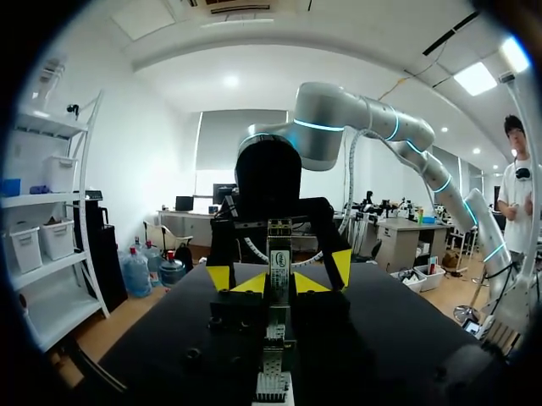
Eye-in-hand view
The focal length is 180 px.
> Does the camera see the spot at (412, 305) at a greater distance than the spot at (185, 224)? Format: JSON
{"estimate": false}
> Does the camera see the spot at (417, 304) at a greater distance than the spot at (226, 78)? Format: JSON
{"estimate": false}
> Does the camera see the spot at (174, 119) at a greater distance than the spot at (152, 268)? Format: JSON
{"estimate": true}
> How far does the spot at (266, 87) lie from the point of view of this shot? [feet] A rough figure will do. Format: JSON
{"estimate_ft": 7}
> Checking: how far is the spot at (174, 119) from the spot at (185, 224)? [feet] A rough figure will do. Format: JSON
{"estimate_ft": 6}
> The spot at (266, 87) from the spot at (226, 78), distance? [feet] A rough figure will do. Format: JSON
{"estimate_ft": 2}
> Next, the distance between the spot at (412, 305) and the spot at (152, 268). [feet] A rough figure will do. Format: JSON
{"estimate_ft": 7}
